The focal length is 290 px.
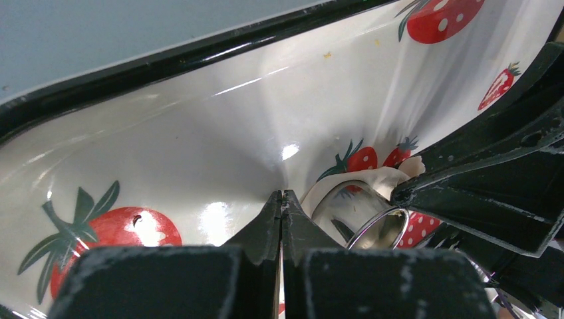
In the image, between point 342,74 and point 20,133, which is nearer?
point 20,133

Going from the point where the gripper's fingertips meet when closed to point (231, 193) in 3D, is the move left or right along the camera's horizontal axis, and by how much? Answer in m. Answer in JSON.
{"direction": "left", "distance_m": 0.022}

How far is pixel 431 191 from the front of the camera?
175 millimetres

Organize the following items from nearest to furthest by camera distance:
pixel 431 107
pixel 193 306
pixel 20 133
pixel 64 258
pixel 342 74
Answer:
pixel 193 306
pixel 20 133
pixel 64 258
pixel 342 74
pixel 431 107

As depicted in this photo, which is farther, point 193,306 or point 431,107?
point 431,107

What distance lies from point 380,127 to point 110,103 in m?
0.141

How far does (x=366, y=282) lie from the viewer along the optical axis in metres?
0.032

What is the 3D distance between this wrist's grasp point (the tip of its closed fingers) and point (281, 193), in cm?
1.3

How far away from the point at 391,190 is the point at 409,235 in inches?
5.61

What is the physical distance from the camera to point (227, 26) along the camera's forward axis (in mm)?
93

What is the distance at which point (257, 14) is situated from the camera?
9.6 cm

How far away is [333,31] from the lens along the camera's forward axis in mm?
111

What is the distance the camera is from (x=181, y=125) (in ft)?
0.325

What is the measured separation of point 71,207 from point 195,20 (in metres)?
0.072

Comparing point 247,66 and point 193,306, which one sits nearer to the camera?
point 193,306

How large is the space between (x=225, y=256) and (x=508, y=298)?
0.495m

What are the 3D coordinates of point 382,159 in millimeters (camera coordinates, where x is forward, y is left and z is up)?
(195, -67, 0)

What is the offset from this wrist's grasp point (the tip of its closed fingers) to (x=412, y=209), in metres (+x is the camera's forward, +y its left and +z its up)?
(0.035, -0.084, -0.013)

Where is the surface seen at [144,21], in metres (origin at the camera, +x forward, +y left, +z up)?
(0.080, 0.039, 0.039)

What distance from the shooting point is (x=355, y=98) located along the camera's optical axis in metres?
0.146

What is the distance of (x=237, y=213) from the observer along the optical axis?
13.9 cm

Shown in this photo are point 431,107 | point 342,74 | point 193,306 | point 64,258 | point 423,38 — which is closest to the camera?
point 193,306

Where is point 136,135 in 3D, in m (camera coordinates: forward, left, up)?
(0.091, 0.047, 0.008)

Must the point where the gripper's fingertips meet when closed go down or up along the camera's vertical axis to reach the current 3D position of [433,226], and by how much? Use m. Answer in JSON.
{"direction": "down", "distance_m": 0.055}

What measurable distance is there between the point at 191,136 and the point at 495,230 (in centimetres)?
17.4

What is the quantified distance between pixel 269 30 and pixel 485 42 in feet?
0.589

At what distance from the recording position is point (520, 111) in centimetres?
15.9
